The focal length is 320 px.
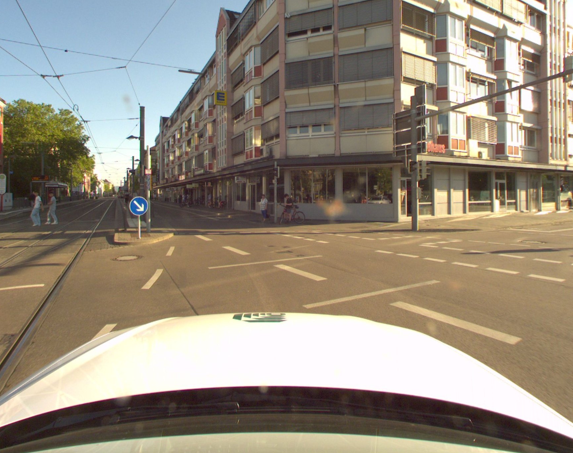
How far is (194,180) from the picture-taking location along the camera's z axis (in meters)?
39.6

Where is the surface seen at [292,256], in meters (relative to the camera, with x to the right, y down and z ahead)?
(0.11, 0.71, 8.13)

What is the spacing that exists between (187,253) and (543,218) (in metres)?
22.1

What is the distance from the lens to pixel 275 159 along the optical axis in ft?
63.7

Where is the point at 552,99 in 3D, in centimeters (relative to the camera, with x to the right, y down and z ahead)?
(2118, -1022, 2730)

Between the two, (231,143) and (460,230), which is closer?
(460,230)

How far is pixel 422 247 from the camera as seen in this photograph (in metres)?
9.74

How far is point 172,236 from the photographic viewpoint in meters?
11.2

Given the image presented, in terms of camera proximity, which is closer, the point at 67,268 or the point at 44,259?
the point at 67,268

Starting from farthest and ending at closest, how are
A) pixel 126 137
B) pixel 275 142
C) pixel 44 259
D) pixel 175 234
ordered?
pixel 275 142 > pixel 126 137 > pixel 175 234 > pixel 44 259

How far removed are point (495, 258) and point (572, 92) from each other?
32.5 metres

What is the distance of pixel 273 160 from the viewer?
19.4m

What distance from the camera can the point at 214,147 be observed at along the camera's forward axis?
111 feet

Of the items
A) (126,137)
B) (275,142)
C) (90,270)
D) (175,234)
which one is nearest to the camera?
(90,270)

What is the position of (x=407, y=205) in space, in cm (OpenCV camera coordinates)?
(687, -130, 1952)

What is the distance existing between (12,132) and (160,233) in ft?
213

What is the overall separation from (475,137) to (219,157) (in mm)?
20952

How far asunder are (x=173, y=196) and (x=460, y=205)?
50.3 metres

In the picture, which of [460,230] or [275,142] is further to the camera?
[275,142]

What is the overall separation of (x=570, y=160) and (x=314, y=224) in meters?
27.3

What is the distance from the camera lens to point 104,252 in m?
7.99

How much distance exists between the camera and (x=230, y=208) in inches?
1181

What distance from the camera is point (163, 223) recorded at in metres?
16.4
